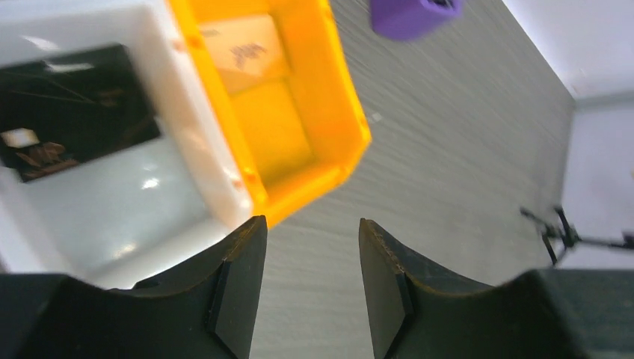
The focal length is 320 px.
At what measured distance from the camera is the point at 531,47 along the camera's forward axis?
65.4cm

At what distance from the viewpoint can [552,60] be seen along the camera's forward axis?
0.716 m

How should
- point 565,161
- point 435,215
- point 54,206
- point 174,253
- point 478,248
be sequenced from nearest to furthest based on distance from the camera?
point 54,206 → point 174,253 → point 435,215 → point 478,248 → point 565,161

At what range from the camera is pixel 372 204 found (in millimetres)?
394

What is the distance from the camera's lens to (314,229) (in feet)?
1.127

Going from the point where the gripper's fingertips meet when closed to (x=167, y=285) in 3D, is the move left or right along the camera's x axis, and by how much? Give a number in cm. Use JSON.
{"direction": "left", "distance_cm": 2.8}

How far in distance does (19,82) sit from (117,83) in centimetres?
4.9

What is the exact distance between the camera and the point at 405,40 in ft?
1.377

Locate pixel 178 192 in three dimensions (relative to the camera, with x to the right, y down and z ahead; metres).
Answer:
(-0.113, 0.010, 0.262)

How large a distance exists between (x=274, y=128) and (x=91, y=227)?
16.7cm

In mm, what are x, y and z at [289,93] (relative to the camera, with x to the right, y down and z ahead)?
(-27, -85, 316)

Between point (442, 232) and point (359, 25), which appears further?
point (442, 232)

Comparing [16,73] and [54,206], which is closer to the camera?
[16,73]

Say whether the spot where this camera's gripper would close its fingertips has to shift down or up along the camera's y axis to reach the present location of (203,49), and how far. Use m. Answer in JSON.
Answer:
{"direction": "up", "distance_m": 0.097}

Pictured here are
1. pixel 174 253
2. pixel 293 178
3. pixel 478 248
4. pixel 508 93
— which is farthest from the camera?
pixel 508 93

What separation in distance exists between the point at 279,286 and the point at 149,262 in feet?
0.412

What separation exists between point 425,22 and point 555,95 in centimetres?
56.3

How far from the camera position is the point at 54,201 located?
0.692 ft

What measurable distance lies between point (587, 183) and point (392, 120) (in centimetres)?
69.3

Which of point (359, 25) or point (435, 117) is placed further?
point (435, 117)

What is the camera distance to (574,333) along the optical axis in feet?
0.100

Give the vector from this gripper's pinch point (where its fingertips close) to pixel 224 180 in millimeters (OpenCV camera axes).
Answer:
(-58, -18, 65)

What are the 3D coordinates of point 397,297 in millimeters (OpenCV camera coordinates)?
(19, 28, 77)

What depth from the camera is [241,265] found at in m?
0.097

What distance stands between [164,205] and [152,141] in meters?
0.054

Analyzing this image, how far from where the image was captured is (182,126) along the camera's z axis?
224mm

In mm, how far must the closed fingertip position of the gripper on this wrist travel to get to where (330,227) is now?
211
